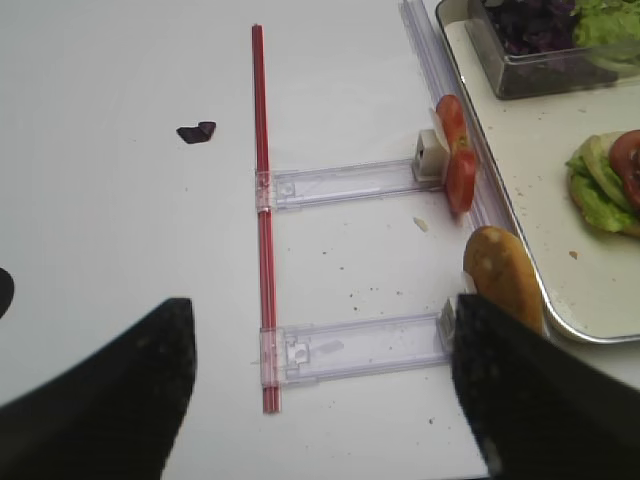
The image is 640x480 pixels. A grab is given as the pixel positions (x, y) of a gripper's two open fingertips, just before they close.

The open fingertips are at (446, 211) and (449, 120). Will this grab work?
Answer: No

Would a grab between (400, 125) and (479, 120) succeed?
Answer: Yes

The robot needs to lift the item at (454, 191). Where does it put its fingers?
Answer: [[418, 125], [483, 206]]

